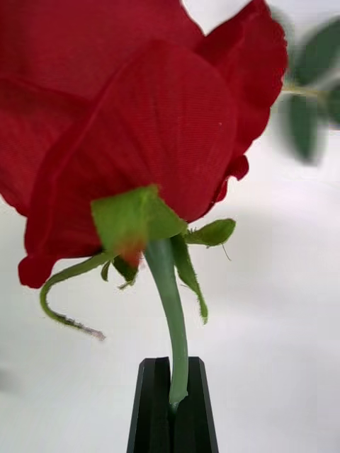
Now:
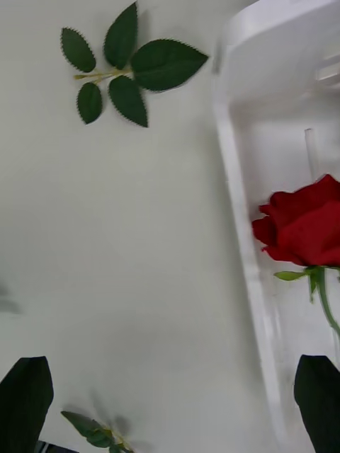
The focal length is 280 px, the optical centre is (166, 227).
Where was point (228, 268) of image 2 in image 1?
out of view
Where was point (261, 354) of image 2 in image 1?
out of view
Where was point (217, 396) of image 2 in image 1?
out of view
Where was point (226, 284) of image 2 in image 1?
out of view
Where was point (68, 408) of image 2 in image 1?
out of view
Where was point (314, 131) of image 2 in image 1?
out of view
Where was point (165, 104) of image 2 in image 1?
out of view
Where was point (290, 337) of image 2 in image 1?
out of view
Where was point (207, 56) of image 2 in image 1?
out of view
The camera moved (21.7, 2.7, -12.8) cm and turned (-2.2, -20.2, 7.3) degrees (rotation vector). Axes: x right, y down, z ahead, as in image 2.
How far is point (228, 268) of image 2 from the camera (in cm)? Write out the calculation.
In image 1: out of view, so can't triangulate
Depth: about 29.8 cm
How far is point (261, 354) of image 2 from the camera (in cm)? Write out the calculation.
In image 1: out of view, so can't triangulate
Depth: about 26.5 cm
